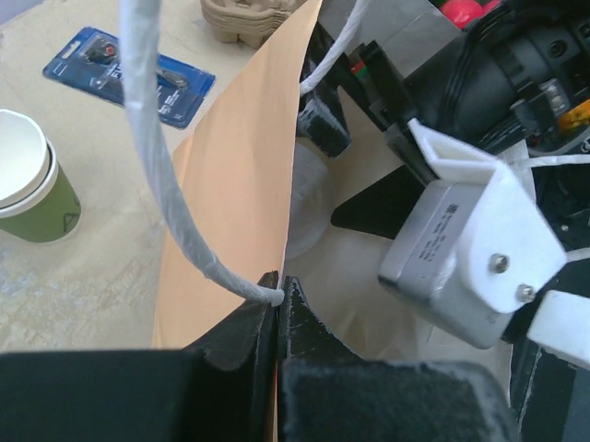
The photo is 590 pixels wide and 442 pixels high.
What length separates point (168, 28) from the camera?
0.527 m

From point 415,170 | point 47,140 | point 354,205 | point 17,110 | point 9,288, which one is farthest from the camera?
point 17,110

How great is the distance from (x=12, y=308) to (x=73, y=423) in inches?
16.53

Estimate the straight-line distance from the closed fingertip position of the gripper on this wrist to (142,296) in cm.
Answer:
28.2

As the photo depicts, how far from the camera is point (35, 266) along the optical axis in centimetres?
36.7

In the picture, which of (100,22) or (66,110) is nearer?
(66,110)

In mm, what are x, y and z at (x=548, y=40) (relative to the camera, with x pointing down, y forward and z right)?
(-70, 135, 94)

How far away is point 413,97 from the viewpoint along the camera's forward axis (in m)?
0.160

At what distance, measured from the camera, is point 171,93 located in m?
0.479

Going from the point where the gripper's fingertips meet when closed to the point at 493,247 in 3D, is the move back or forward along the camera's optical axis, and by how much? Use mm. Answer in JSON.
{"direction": "back", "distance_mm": 46}

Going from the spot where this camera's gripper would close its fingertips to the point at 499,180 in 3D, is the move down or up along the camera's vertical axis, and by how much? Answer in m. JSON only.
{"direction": "up", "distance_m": 0.037}

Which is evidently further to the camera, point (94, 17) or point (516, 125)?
point (94, 17)

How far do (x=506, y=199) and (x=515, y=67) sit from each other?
71 mm

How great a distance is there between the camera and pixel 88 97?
45.7cm

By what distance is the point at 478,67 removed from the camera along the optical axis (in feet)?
0.480

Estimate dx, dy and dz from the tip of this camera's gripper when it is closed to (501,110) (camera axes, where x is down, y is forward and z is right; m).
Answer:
(-0.072, 0.001, 0.092)

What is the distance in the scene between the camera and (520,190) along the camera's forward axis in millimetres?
104

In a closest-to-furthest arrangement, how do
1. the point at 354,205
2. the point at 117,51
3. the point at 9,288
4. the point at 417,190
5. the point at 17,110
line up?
the point at 417,190 < the point at 354,205 < the point at 9,288 < the point at 17,110 < the point at 117,51

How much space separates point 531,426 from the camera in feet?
1.270

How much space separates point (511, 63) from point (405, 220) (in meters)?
0.104

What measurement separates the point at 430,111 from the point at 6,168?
0.313 m

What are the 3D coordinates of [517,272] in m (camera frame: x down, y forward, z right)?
(0.014, 0.106, 0.064)

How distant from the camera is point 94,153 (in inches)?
16.86

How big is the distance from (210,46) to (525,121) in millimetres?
492

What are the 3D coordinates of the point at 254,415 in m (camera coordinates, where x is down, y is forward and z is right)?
(0.033, 0.061, -0.008)

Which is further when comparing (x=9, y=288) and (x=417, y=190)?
(x=9, y=288)

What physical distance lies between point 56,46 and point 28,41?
0.034 m
